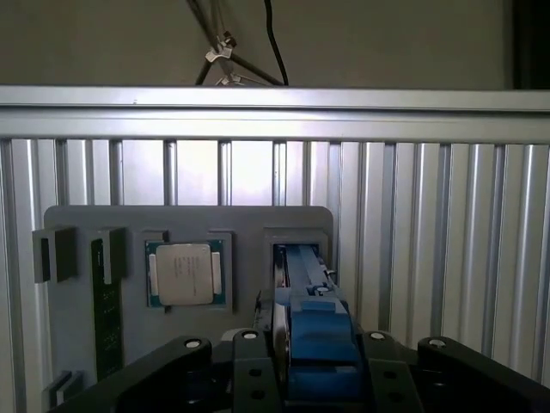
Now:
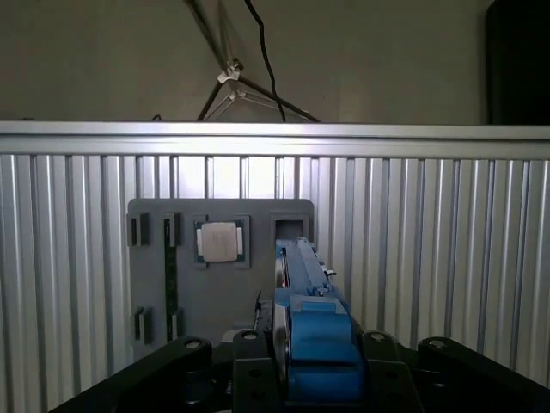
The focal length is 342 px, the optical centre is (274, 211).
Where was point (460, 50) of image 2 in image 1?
[484, 28]
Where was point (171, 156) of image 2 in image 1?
[112, 139]
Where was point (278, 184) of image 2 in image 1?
[277, 184]
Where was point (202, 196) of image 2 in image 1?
[160, 202]
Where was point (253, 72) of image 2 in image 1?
[248, 54]
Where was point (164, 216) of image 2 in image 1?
[95, 235]
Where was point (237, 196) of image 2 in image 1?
[215, 202]
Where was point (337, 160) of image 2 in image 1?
[368, 146]
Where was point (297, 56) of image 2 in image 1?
[299, 36]
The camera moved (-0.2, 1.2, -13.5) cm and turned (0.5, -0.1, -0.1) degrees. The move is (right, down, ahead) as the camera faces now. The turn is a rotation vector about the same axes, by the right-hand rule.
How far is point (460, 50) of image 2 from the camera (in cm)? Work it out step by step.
Match in image 1: (484, 28)
Lens distortion: small
Corrected for the turn = (484, 28) rotated by (-0.5, 0.1, 0.1) degrees = (484, 32)
Parallax in x = 484 - 460 = 24 px
Pixels from centre = 484 - 274 = 210 px
Depth = (focal length * move right - pixels from centre * move ahead) / parallax = (342 * (-0.2) - 210 * (-13.5)) / 24 = (-68.4 - (-2835)) / 24 = 2766.6 / 24 = 115.3 cm
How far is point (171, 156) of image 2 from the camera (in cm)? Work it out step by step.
Match in image 1: (112, 139)
Lens distortion: small
Corrected for the turn = (112, 139) rotated by (-0.5, 0.1, 0.1) degrees = (113, 142)
Parallax in x = 113 - 171 = -58 px
Pixels from centre = 113 - 274 = -161 px
Depth = (focal length * move right - pixels from centre * move ahead) / parallax = (342 * (-0.2) - (-161) * (-13.5)) / (-58) = (-68.4 - 2173.5) / (-58) = -2241.9 / (-58) = 38.7 cm
